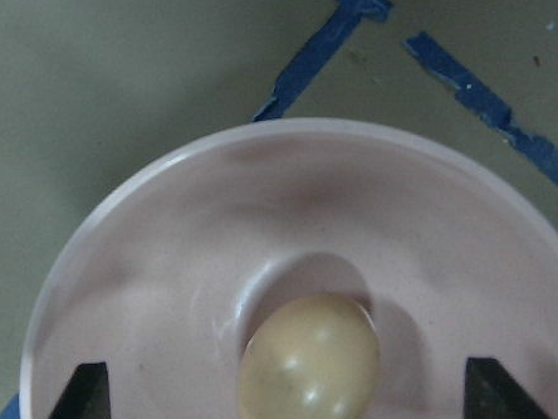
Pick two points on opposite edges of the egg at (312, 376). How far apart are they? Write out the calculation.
Physical size ≈ 4.4 cm
Edge pixels: (239, 376), (377, 376)
Apparent size = 377 - 239 = 138 px
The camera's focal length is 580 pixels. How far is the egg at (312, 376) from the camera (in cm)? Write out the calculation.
Depth = focal length · physical size / apparent size = 580 · 4.4 / 138 = 18.5 cm
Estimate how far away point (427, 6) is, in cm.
19.8
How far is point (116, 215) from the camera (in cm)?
15.9
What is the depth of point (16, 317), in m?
0.220
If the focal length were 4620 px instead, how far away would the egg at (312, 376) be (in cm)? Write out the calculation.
Depth = focal length · physical size / apparent size = 4620 · 4.4 / 138 = 147.3 cm
